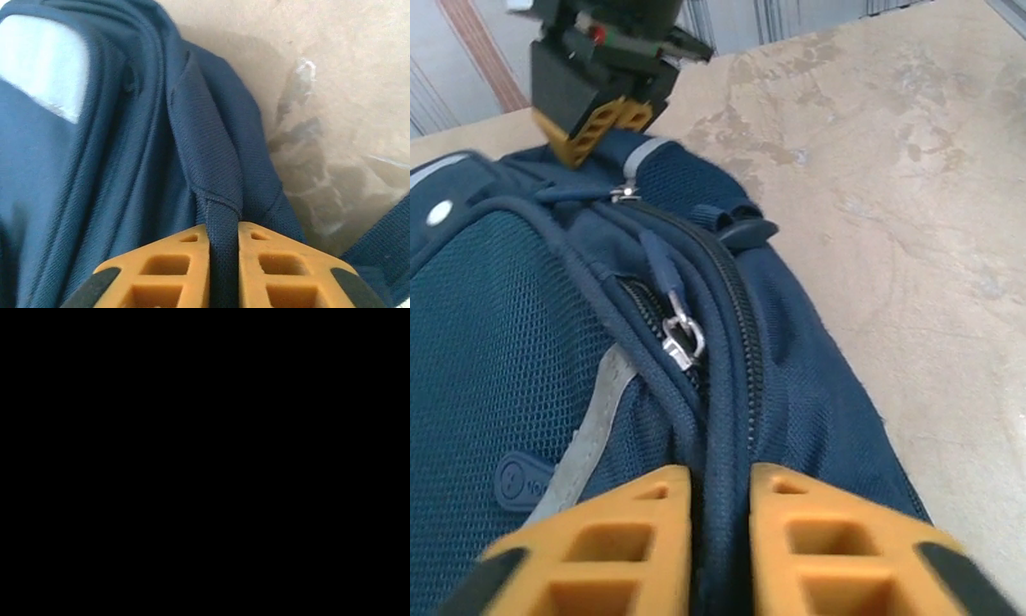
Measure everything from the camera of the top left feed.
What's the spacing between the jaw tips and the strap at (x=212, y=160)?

2.7 cm.

